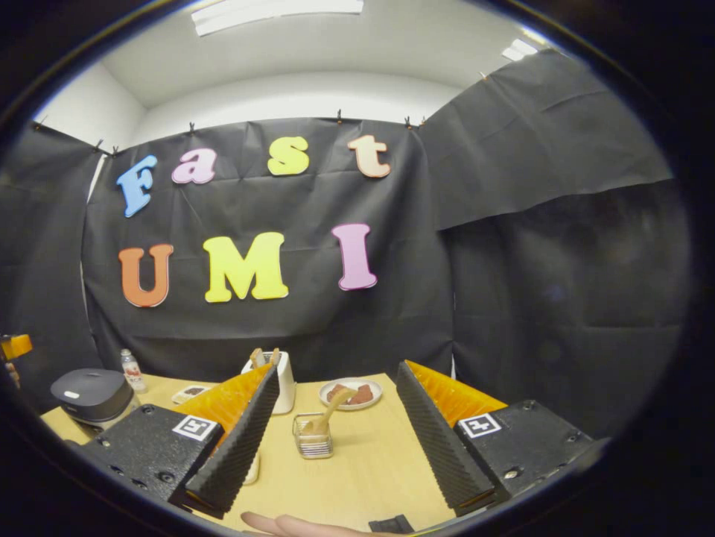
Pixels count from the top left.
The chopstick holder near column 312, row 436 lies at roughly 13.8 inches from the camera.
The point at column 167, row 304 appears at a camera distance of 30.0 inches.
The point at column 300, row 232 has a depth from the camera of 38.2 inches.
The straight-line distance between the point at column 222, row 247 and the chopstick holder near column 312, row 436 is 33.6 inches.
Weighing the point at column 465, row 274 against the point at column 353, row 101 for camera distance, the nearer is the point at column 465, row 274.
The estimated depth of the point at column 202, row 296 from the camera is 32.5 inches.
The distance between the lens and the point at column 222, row 247 is 34.5 inches.
